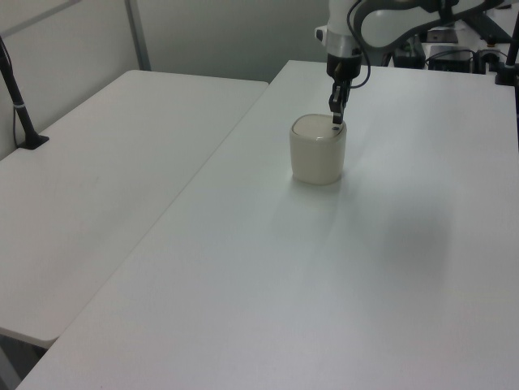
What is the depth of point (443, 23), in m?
0.855
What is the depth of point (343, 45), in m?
1.020
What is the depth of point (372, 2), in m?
0.881
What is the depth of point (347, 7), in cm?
97.0
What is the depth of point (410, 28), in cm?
87.2
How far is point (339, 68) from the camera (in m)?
1.062
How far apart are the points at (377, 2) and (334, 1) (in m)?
0.127
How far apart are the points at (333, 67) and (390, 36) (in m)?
0.198
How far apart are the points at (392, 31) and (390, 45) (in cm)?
2.8
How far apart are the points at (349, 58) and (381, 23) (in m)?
0.177
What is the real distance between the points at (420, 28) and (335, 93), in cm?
25.9
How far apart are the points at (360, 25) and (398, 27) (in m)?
0.068
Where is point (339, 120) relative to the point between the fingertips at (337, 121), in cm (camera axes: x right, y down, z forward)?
0.1, 0.1, -2.0
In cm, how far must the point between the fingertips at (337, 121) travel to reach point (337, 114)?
3.0
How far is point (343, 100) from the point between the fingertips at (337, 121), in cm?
7.2
